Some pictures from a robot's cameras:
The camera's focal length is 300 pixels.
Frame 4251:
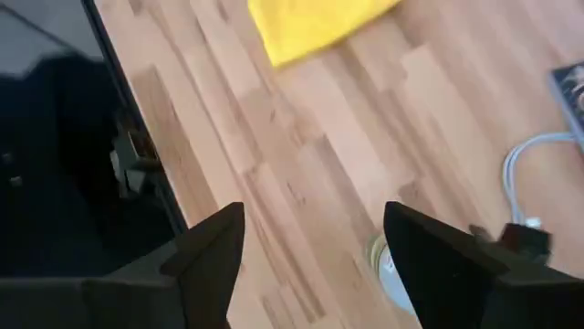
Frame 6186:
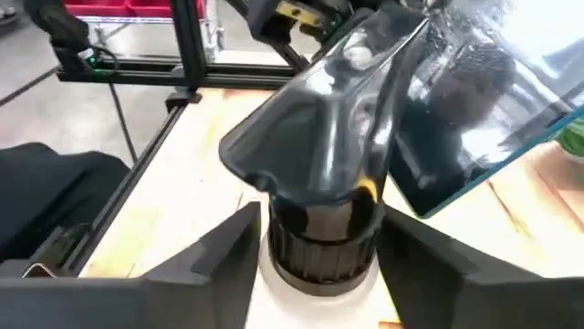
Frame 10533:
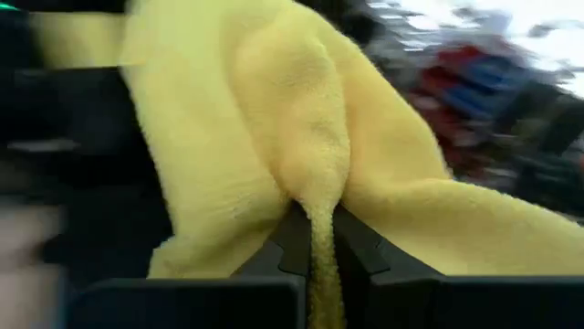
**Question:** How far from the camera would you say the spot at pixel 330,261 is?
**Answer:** Depth: 8.2 cm.

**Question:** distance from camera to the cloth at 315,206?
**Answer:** About 8.8 cm.

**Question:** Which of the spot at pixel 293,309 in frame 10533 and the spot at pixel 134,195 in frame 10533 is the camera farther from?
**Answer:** My answer is the spot at pixel 134,195 in frame 10533.

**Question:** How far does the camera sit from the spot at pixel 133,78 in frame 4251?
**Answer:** Estimated at 46.4 cm.

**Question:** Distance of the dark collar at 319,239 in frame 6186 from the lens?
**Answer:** About 8.0 cm from the camera.

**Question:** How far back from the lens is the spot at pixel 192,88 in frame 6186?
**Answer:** It's about 57.3 cm away.

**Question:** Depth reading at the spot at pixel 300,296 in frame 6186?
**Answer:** Approximately 9.3 cm.

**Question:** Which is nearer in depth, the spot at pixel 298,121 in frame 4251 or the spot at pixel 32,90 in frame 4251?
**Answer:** The spot at pixel 298,121 in frame 4251 sits closer.

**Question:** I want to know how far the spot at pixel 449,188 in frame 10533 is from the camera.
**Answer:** The camera is 9.6 cm from the spot at pixel 449,188 in frame 10533.

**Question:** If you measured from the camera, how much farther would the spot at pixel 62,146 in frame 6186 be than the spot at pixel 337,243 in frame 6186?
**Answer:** Just about 157.2 cm.

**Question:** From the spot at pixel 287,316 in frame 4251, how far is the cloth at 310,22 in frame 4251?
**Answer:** roughly 39.7 cm

